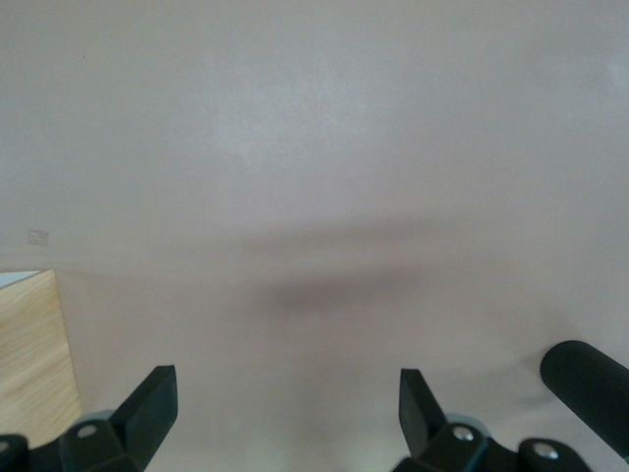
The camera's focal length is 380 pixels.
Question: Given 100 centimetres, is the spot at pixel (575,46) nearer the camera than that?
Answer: Yes.

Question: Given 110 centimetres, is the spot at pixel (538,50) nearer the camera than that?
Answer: Yes.

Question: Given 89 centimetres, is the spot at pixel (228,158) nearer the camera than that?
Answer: Yes.

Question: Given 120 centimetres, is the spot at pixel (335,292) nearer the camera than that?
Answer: Yes.

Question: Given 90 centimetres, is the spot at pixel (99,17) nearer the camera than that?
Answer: Yes.

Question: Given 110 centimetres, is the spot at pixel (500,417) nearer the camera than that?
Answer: Yes.

